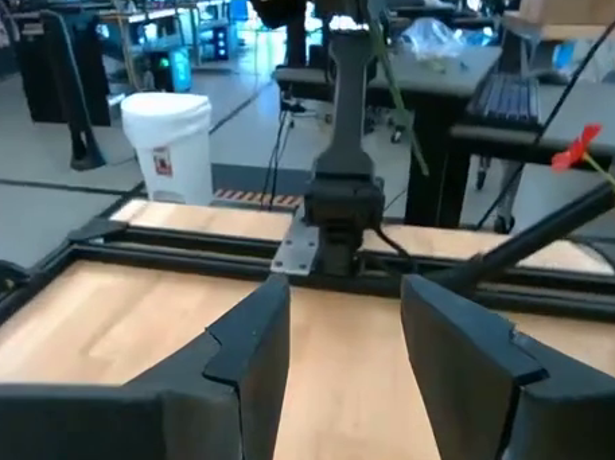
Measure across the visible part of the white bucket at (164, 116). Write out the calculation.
True span ≈ 37.5 cm
Edges: (135, 150), (209, 148)
Span in pixels = √((209 − 135)² + (150 − 148)²) = 74 px
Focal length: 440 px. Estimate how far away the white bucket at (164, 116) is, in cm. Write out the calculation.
Depth = focal length × true span / span in pixels = 440 × 37.5 / 74 = 223.0 cm
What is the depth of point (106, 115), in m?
3.622
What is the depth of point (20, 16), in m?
3.420
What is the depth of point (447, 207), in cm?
101.6
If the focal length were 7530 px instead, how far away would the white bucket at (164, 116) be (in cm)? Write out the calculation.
Depth = focal length × true span / span in pixels = 7530 × 37.5 / 74 = 3815.9 cm
